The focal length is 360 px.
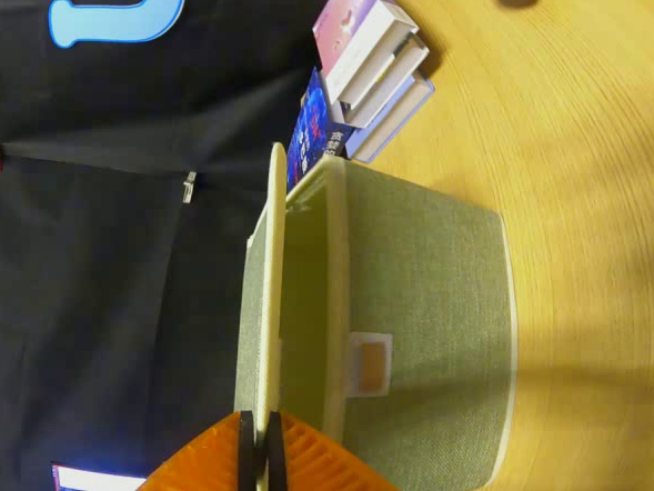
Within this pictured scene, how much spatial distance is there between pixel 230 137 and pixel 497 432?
1012 mm

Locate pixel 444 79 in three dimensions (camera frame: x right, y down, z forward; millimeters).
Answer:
(152, -230, 387)

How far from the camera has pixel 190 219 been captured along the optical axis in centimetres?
103.3

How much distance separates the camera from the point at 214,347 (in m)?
0.954

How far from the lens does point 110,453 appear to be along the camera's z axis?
75.8 centimetres

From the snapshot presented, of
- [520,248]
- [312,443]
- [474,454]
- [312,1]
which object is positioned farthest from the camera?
[312,1]

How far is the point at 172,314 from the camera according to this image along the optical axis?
37.11 inches

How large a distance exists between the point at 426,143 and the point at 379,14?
0.612 ft

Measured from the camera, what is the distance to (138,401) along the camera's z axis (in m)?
0.840

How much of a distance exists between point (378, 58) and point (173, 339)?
0.925 meters

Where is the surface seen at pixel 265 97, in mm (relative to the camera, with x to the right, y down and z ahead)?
(-143, -447, 872)

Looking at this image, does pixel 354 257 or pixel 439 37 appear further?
pixel 439 37

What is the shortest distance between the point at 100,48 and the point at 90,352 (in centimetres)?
93.2

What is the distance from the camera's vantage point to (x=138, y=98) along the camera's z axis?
0.791 metres

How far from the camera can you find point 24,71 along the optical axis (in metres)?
0.572

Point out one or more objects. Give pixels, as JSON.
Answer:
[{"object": "tabletop", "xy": [585, 187]}, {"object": "lid", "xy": [274, 298]}]

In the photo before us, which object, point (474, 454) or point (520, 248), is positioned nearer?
point (474, 454)

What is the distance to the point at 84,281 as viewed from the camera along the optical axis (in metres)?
0.877
